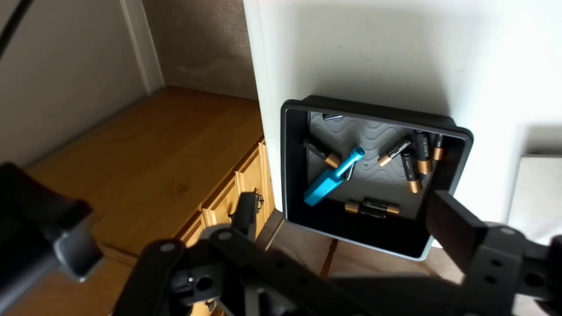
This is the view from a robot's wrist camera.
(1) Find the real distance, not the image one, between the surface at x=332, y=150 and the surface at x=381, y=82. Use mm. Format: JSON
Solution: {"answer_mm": 99}
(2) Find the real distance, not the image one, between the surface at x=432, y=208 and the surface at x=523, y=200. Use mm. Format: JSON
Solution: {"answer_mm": 244}
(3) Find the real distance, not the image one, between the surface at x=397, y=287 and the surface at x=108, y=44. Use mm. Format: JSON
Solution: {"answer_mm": 1351}
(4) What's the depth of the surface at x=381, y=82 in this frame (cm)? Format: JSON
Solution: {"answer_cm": 31.4}
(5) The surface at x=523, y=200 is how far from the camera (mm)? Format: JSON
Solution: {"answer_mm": 327}
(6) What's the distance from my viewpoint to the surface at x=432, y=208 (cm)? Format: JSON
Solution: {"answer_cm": 15.5}
